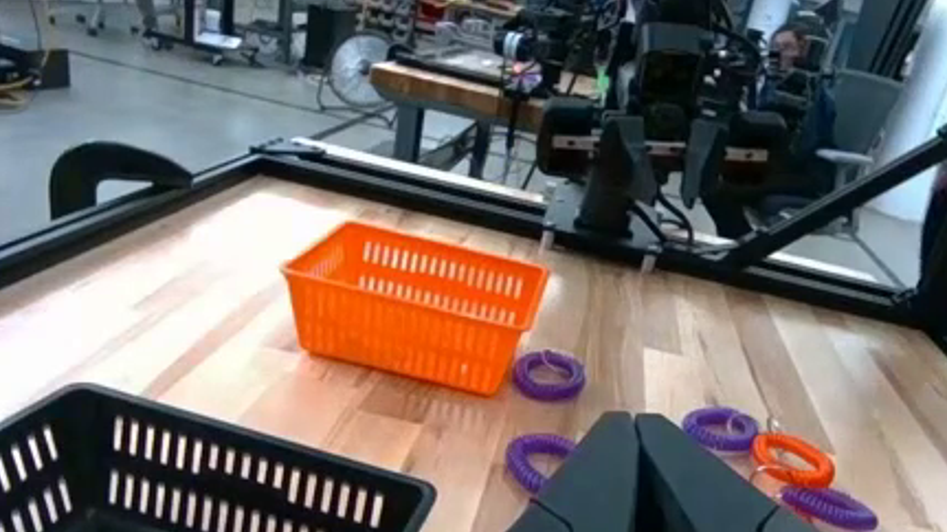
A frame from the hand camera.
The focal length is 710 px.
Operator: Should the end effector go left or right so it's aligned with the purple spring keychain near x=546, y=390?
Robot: left
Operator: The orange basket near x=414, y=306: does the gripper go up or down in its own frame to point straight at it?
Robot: down
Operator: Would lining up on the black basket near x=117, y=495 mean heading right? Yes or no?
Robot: no
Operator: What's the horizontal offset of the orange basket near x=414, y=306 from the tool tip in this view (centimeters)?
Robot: left 10.8 cm
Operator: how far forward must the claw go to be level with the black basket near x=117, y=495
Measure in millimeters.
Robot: 154 mm
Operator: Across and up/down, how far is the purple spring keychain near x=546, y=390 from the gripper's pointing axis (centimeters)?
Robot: left 3.3 cm, down 14.2 cm
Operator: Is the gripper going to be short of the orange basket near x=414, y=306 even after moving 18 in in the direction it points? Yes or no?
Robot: no
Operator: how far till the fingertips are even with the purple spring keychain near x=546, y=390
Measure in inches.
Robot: 12.9 in
